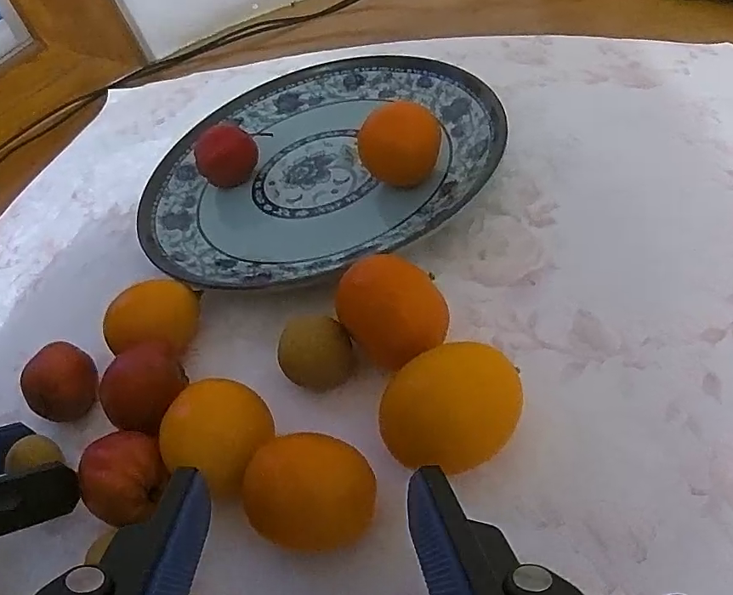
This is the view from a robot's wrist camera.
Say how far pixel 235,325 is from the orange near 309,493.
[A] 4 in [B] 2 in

[A]

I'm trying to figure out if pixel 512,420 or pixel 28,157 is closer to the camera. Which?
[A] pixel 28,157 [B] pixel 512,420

[B]

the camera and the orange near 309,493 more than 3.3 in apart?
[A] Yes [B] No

[A]

